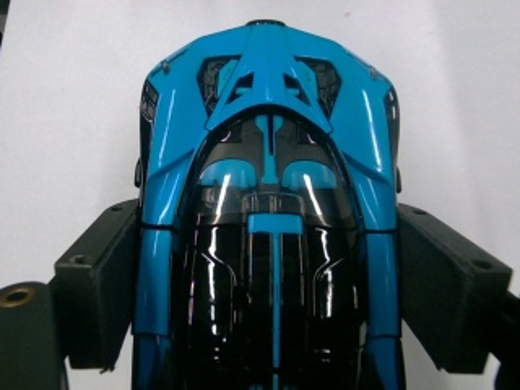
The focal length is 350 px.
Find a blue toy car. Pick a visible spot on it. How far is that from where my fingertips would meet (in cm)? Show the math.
Where the fingertips would meet: at (255, 215), depth ≈ 11.2 cm
Blue toy car: at (267, 168), depth ≈ 8.1 cm
Forward = object depth − fingertip depth = 8.1 − 11.2 = -3.1 cm
Right of the fingertips ≈ 0.0 cm
Down from the fingertips ≈ -1.3 cm
Total distance = √(forward² + right² + down²) = √((-3.1)² + 0.0² + (-1.3)²) = 3.4 cm
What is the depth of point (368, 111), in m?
0.082
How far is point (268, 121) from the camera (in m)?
0.082
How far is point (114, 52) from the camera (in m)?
0.161
